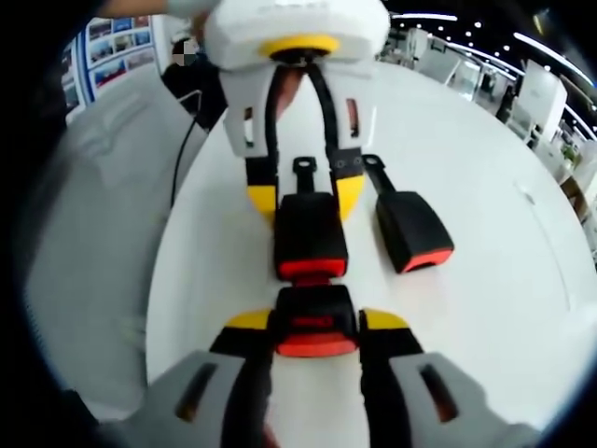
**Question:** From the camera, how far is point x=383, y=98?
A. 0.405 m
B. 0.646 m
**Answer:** A

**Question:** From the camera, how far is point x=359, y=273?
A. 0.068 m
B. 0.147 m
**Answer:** B

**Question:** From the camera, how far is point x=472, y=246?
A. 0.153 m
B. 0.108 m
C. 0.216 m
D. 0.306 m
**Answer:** A

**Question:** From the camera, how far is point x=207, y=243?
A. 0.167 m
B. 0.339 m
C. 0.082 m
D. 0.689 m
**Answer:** A

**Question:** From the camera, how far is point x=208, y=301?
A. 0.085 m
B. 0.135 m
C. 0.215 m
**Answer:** B

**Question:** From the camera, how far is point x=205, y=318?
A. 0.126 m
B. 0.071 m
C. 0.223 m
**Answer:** A

